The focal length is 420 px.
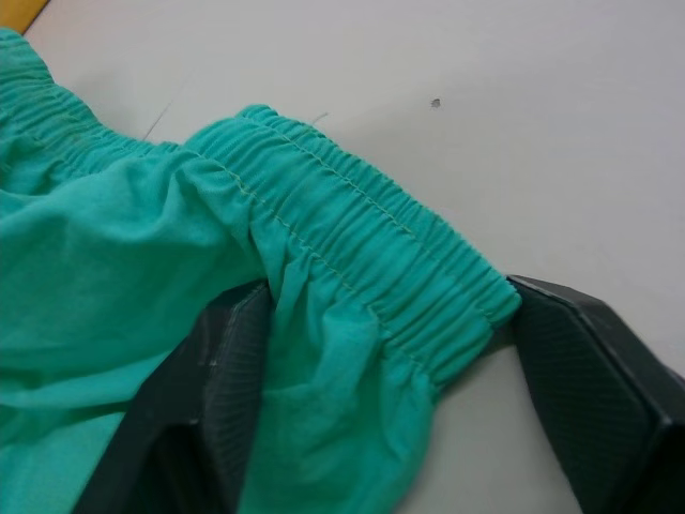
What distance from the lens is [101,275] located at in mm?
100

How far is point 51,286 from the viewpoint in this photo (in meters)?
0.10

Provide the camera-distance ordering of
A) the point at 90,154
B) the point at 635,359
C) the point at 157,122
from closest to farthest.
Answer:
the point at 635,359, the point at 90,154, the point at 157,122

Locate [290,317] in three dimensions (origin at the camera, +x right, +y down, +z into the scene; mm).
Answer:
(-12, 14, 93)

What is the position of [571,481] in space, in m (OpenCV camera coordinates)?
(0.040, 0.039, 0.072)

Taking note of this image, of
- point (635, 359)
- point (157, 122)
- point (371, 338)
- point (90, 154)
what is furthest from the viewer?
point (157, 122)

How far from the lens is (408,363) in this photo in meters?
0.09

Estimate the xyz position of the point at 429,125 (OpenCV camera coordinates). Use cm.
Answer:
(2.7, -4.1, 13.2)

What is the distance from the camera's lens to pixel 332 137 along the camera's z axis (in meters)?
0.14

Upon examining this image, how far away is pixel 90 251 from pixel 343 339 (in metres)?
0.06

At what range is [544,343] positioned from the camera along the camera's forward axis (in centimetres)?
8.0

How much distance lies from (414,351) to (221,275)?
0.162ft

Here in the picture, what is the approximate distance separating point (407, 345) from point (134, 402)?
51 millimetres

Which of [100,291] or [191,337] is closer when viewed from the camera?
[191,337]

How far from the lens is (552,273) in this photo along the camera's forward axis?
103 mm

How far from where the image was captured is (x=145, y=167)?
4.13 inches

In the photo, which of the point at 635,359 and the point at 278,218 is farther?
the point at 278,218

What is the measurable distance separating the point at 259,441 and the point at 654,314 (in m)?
0.09

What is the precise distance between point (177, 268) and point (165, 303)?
10 mm

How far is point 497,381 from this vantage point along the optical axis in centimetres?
9.9

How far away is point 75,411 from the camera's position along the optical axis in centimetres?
10.6

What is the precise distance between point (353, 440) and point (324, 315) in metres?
0.03
